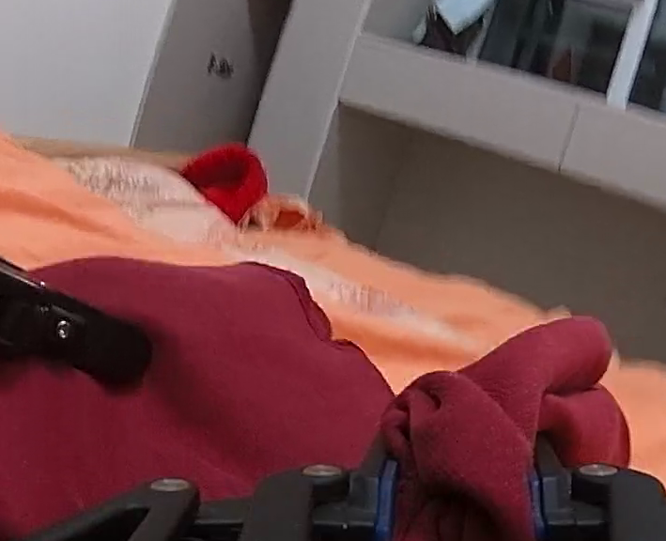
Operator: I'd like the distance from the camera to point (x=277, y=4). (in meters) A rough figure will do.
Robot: 2.5 m.
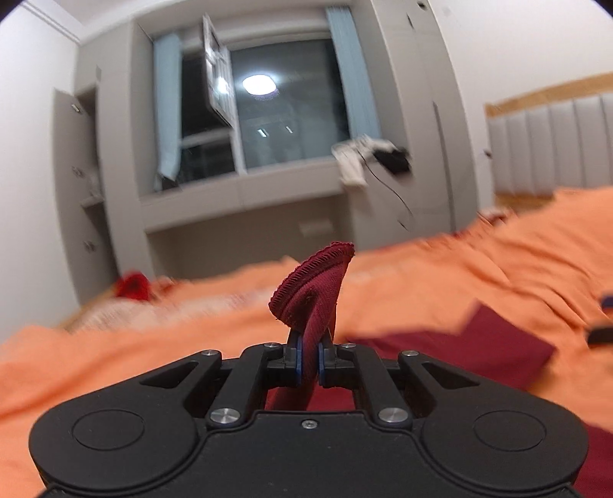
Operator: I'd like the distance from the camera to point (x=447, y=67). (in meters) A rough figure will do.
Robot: 1.7 m.
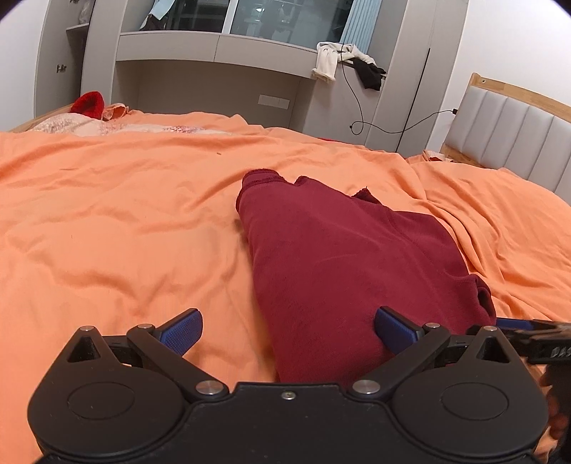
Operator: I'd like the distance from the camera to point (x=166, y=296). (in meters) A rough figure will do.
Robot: 0.2 m.
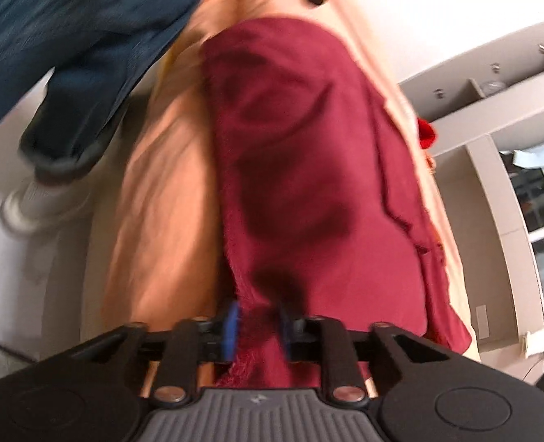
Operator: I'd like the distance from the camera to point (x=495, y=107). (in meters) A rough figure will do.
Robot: 1.7 m.
